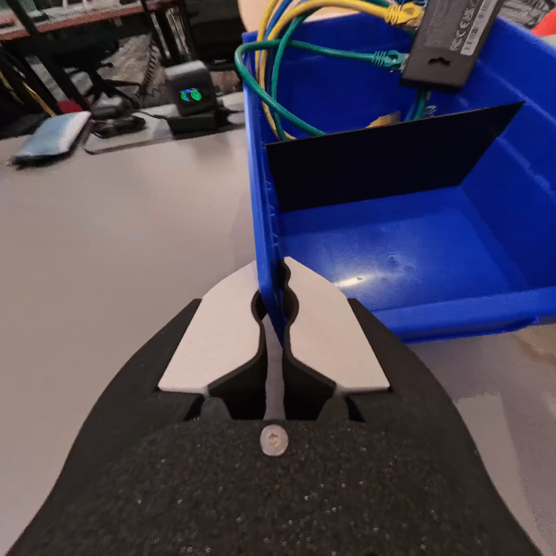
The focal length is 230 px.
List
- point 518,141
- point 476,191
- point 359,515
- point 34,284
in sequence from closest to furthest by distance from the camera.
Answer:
1. point 359,515
2. point 518,141
3. point 476,191
4. point 34,284

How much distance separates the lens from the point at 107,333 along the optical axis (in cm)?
23.9

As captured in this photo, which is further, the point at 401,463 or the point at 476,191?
the point at 476,191

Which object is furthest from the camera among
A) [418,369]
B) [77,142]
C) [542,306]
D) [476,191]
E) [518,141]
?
[77,142]

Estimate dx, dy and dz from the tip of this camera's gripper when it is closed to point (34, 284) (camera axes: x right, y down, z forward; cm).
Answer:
(-29.7, 1.9, 14.4)

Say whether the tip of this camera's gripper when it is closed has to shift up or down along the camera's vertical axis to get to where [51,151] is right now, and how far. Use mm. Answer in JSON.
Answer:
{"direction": "up", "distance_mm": 230}

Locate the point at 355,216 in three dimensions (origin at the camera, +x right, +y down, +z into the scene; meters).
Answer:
(0.078, -0.062, 0.234)

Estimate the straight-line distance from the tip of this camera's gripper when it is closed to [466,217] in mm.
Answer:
198

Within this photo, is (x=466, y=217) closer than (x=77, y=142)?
Yes

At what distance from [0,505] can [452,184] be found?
46.2 centimetres

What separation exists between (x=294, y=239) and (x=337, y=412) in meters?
0.187

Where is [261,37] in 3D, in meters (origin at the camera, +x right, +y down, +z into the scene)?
(-0.015, -0.225, 0.218)

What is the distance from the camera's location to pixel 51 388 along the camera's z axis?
214 mm

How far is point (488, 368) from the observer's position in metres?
0.184

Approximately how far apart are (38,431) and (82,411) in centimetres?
3.6

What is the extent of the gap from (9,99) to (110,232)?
1042 millimetres

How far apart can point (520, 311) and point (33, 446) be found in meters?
0.352

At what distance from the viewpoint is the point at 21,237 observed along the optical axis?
13.34 inches

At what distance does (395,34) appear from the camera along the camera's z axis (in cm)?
22.9

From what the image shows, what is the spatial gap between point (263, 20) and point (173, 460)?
32.3 cm

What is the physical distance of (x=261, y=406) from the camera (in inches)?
7.25

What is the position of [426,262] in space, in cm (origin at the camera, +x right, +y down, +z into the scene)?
(12.9, -1.3, 20.3)

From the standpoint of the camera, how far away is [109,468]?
45 millimetres

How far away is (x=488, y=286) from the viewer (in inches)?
7.37

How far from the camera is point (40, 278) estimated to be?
29.1 cm

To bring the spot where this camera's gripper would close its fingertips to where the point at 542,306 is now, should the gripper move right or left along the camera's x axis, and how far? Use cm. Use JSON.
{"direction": "right", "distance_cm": 13.7}
